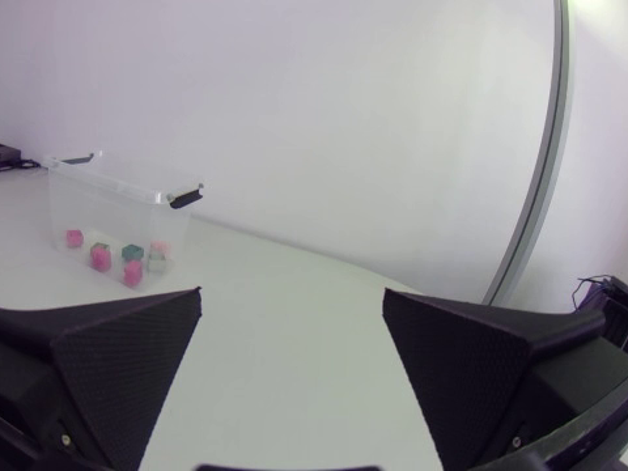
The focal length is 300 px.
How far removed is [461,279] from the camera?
88.4cm

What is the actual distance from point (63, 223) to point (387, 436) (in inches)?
24.17

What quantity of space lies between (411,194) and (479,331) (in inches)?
30.98

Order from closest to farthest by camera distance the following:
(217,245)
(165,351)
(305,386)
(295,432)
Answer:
(165,351) → (295,432) → (305,386) → (217,245)

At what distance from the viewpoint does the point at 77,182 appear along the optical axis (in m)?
0.367

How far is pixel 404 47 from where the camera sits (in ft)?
2.212

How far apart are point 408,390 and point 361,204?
52.6cm

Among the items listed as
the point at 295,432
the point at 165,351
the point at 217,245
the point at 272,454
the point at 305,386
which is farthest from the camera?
the point at 217,245

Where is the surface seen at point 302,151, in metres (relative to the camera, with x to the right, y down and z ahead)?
(-0.028, -0.223, 0.765)

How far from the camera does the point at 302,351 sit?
42.4 cm

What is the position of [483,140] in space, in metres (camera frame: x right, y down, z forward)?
(0.510, -0.274, 0.753)

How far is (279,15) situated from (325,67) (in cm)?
20.4

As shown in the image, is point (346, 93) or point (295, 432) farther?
point (346, 93)

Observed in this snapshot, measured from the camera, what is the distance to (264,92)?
71.4 cm

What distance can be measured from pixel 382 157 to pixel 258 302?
50.7 cm

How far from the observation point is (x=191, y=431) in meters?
0.237

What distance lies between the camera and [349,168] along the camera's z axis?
77.9 centimetres

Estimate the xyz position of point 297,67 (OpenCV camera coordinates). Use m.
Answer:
(-0.038, -0.442, 0.694)

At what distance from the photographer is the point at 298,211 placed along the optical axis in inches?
32.00

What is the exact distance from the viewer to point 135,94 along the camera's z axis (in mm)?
698

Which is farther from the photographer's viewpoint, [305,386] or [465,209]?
[465,209]

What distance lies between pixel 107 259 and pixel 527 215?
2.951 feet
